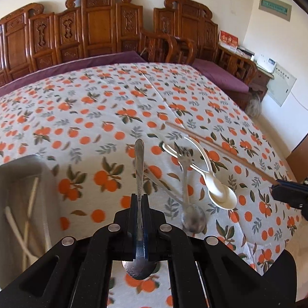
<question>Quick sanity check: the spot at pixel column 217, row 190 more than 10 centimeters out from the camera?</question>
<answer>Yes</answer>
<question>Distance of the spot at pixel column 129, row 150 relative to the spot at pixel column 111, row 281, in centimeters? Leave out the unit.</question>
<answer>22.2</answer>
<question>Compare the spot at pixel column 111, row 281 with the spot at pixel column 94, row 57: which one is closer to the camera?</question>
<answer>spot at pixel column 111, row 281</answer>
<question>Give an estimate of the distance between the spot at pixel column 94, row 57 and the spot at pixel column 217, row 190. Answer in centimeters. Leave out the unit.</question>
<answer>116.7</answer>
